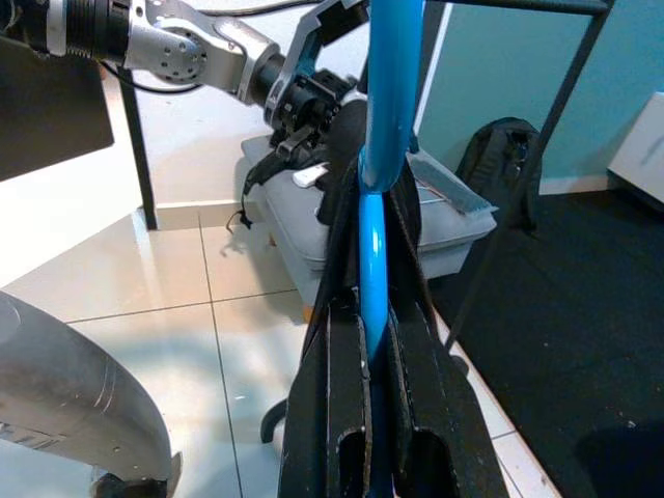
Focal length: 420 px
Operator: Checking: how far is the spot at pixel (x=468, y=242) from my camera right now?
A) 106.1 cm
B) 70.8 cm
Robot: A
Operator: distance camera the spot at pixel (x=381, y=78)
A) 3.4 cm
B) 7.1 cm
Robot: B
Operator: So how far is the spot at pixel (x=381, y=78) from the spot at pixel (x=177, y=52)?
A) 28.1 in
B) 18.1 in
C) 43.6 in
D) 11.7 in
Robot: D
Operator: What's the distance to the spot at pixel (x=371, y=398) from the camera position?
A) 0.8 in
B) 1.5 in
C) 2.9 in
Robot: C
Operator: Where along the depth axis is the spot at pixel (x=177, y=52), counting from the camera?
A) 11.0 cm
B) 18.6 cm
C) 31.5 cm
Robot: C
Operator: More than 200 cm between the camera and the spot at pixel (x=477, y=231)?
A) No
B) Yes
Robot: A
